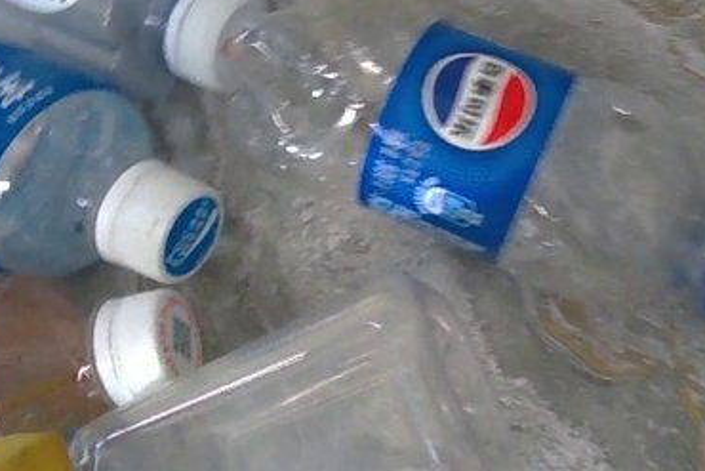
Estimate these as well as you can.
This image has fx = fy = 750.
Q: Someone meant to say 'the left one' of the blue Pepsi label located at [473, 107] and the blue-labelled bottle located at [23, 163], as the camera sees them, but said 'the right one' by mistake. Which did they intend, the blue-labelled bottle located at [23, 163] or the blue Pepsi label located at [473, 107]?
(A) the blue-labelled bottle
(B) the blue Pepsi label
A: A
Q: Reading the image from right to left, which do you come to first, the Pepsi-labelled bottle located at [553, 172] or the blue-labelled bottle located at [23, 163]?
(A) the Pepsi-labelled bottle
(B) the blue-labelled bottle
A: A
Q: The blue Pepsi label located at [473, 107] would end up on which side, left or right, if the picture were turned through 180°?
(A) right
(B) left
A: B
